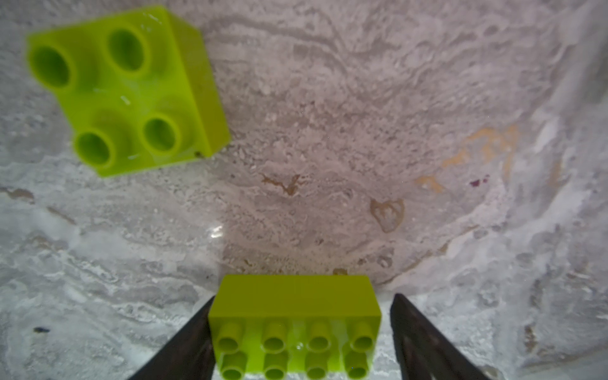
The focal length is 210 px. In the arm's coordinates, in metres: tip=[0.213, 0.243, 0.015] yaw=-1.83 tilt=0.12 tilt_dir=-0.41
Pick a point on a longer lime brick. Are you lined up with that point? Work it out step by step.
Longer lime brick: pixel (296, 316)
Going straight down, the gripper lands at: (305, 307)
Offset right in the image: about -0.004 m
Offset up in the image: about 0.011 m (measured in the arm's xy plane; from this camera angle, the point appears below the landing spot)
Image right, in the arm's axes = (cos(yaw), sin(yaw)) = (cos(-1.83), sin(-1.83)) = (-0.256, -0.967)
Image up, in the arm's axes = (-sin(yaw), cos(yaw)) = (0.967, -0.256)
Move = offset right * image right + offset up * image up = -0.004 * (-0.256, -0.967) + 0.011 * (0.967, -0.256) = (0.012, 0.001) m
Target = tip + move = (0.213, 0.243) + (0.012, 0.001) = (0.225, 0.244) m
Distance to move = sqrt(0.012^2 + 0.001^2) = 0.012 m
Lined up (within 0.02 m)? 0.012 < 0.02, so yes
